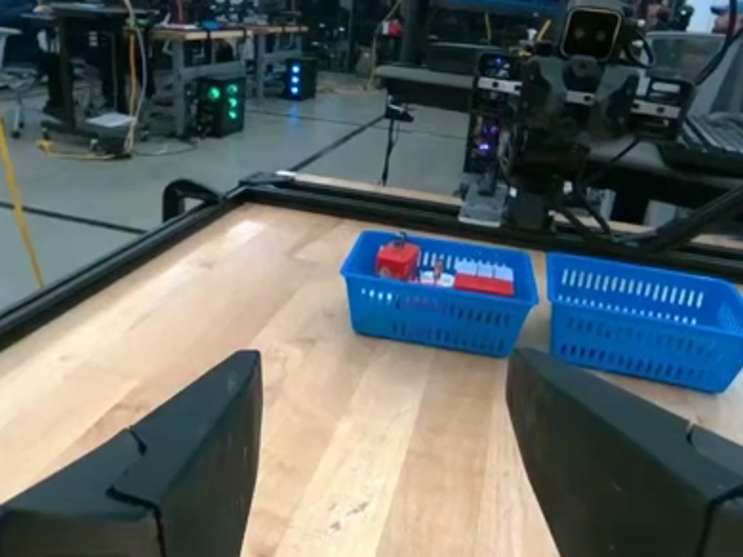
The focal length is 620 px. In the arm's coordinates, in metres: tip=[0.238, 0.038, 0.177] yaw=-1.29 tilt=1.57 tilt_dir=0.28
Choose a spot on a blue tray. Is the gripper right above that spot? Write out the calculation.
Blue tray: pixel (465, 321)
Spot straight below the gripper: below the image
Gap right in the image ≈ 0.109 m
Gap up in the image ≈ 0.337 m
Image right, in the arm's axes = (cos(yaw), sin(yaw)) = (cos(-1.29), sin(-1.29)) = (0.277, -0.961)
Image up, in the arm's axes = (-sin(yaw), cos(yaw)) = (0.961, 0.277)
Move = gap right · image right + gap up · image up = 0.109 · (0.277, -0.961) + 0.337 · (0.961, 0.277) = (0.354, -0.011) m
New position = tip + move = (0.238, 0.038) + (0.354, -0.011) = (0.592, 0.027) m
Distance to move = √(0.354² + (-0.011)²) = 0.354 m
Lined up (within 0.02 m)? 0.354 ≥ 0.02, so no
